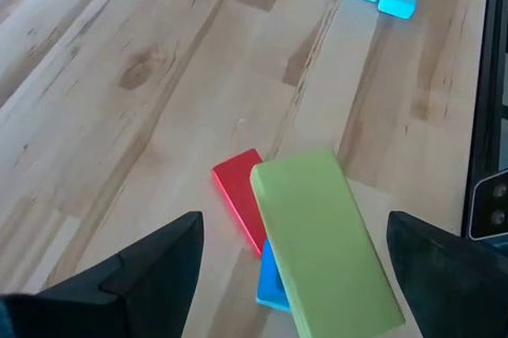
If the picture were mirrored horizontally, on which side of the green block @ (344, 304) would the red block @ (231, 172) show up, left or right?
Right
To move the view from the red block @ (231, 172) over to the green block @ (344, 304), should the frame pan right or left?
Right
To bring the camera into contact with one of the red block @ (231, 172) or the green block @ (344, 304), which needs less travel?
The green block
